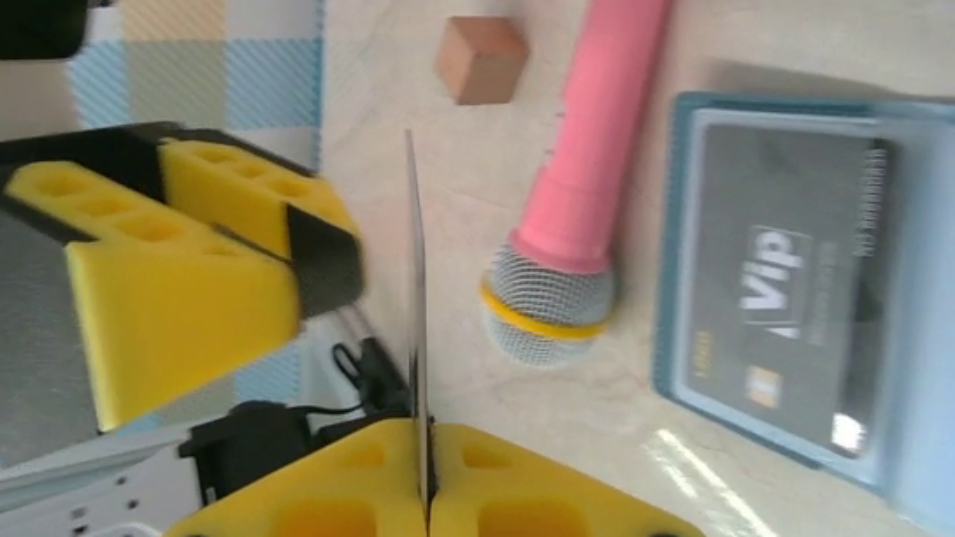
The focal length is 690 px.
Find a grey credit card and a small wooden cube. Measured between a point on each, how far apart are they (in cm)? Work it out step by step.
Grey credit card: pixel (794, 202), depth ≈ 18.5 cm
Small wooden cube: pixel (481, 58), depth ≈ 30.6 cm
Gap across the image ≈ 9.7 cm
Depth gap = 30.6 − 18.5 = 12.1 cm
Straight-line distance = √(gap across the image² + depth gap²) = √(9.7² + 12.1²) = 15.5 cm
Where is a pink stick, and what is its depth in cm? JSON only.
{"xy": [562, 232], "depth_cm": 25.0}
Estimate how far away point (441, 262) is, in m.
0.422
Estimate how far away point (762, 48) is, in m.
0.204
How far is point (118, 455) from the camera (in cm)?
68.1
